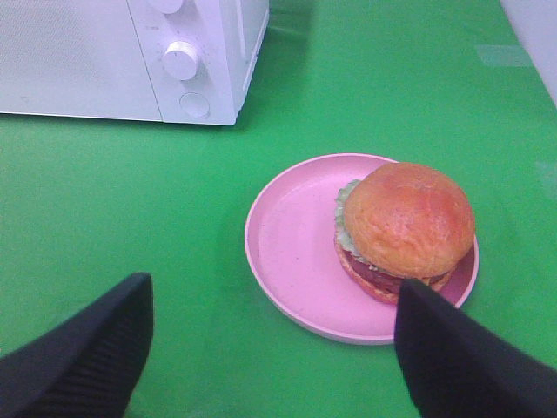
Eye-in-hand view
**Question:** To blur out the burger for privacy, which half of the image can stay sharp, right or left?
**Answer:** left

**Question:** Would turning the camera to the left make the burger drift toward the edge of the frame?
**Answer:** yes

